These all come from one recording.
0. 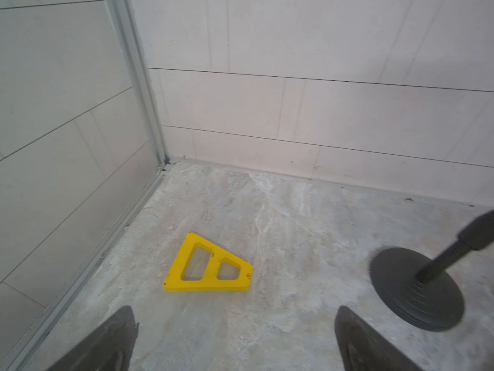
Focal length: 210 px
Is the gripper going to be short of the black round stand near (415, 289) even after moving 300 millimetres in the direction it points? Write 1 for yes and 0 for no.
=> 0
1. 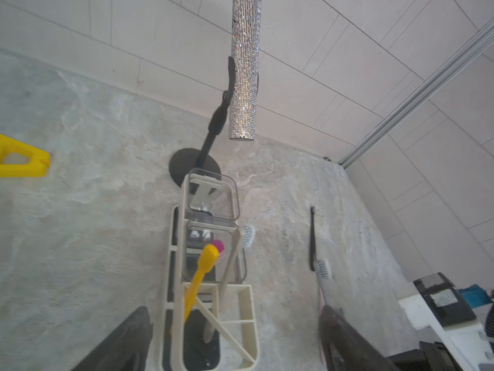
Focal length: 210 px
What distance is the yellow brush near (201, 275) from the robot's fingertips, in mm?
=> 89 millimetres
